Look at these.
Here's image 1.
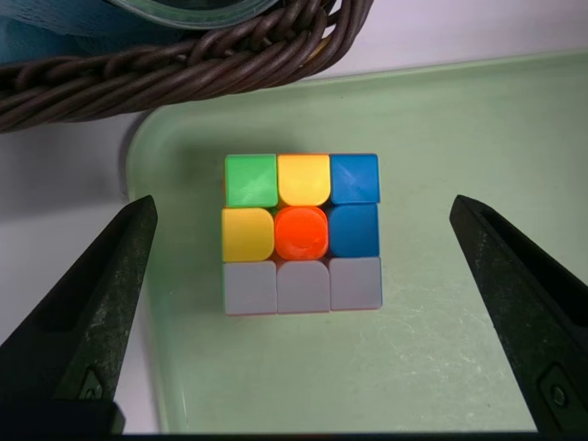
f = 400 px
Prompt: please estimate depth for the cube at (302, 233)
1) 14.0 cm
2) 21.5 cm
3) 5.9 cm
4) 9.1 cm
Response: 1

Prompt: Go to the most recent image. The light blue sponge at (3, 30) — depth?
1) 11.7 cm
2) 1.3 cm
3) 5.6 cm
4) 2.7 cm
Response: 1

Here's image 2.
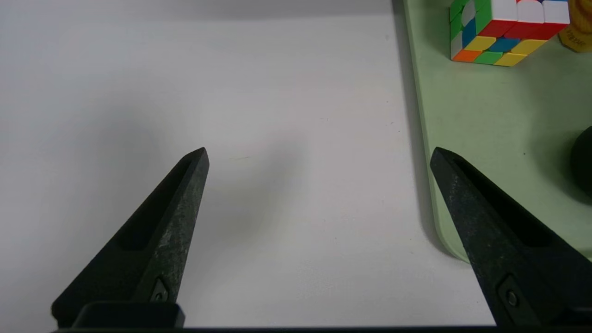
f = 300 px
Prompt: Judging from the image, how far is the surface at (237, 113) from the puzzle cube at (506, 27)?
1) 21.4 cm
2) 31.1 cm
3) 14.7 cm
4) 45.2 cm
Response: 1

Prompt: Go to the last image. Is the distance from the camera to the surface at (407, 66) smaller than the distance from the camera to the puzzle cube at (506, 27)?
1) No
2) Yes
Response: 1

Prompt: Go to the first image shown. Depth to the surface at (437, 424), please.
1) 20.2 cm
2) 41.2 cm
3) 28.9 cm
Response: 1

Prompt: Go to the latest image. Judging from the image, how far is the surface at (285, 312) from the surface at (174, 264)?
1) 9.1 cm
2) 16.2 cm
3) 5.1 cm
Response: 2

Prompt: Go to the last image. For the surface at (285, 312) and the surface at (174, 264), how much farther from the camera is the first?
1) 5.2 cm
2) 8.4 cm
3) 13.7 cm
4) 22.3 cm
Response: 3

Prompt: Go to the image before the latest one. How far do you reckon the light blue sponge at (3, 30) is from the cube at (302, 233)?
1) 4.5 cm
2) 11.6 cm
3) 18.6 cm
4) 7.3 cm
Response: 2

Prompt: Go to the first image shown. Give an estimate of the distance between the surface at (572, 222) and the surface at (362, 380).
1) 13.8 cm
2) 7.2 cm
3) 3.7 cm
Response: 1

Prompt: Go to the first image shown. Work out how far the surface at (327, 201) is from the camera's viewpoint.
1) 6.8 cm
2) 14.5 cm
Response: 2

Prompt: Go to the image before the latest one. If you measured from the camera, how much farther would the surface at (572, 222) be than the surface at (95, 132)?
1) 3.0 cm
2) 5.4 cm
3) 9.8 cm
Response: 1

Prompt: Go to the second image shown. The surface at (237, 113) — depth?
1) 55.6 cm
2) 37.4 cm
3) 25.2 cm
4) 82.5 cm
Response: 3

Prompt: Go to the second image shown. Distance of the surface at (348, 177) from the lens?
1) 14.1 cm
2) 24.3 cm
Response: 2

